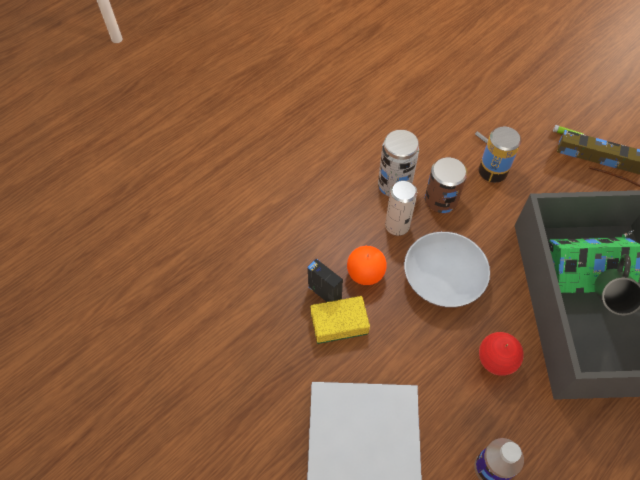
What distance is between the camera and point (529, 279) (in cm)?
125.5

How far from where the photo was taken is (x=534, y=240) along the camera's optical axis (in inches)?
48.02

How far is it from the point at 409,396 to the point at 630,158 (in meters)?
0.749

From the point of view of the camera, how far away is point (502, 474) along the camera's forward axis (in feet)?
3.242

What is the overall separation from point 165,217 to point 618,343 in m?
0.962

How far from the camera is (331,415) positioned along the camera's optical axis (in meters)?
1.111

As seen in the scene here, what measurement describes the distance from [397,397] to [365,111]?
0.712 m

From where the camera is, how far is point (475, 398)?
45.17 inches

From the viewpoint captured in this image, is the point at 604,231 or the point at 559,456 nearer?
the point at 559,456

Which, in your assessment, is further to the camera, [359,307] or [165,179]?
[165,179]

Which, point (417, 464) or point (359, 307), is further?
point (359, 307)

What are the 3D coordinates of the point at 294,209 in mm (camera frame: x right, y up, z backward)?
(-56, 67, -1364)

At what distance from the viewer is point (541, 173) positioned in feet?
4.626

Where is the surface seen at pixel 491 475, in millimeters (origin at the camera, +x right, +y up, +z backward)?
(281, -386, -1016)

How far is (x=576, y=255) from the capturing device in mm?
1186

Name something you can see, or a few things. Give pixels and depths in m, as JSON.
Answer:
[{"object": "bottle", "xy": [499, 460], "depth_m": 0.983}]

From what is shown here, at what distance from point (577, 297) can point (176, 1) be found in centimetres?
129.3

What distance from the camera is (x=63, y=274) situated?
4.218 ft
